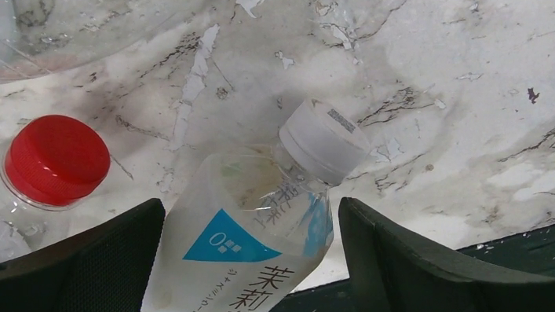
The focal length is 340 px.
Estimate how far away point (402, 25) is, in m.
0.13
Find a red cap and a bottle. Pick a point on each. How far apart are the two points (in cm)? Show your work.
Red cap: at (56, 158), depth ≈ 11.7 cm
Bottle: at (246, 240), depth ≈ 11.5 cm
Gap in the image plane ≈ 7.2 cm
Depth gap = 11.7 − 11.5 = 0.2 cm
Straight-line distance = √(gap in the image plane² + depth gap²) = √(7.2² + 0.2²) = 7.2 cm
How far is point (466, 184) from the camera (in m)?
0.18
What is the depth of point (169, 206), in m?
0.18
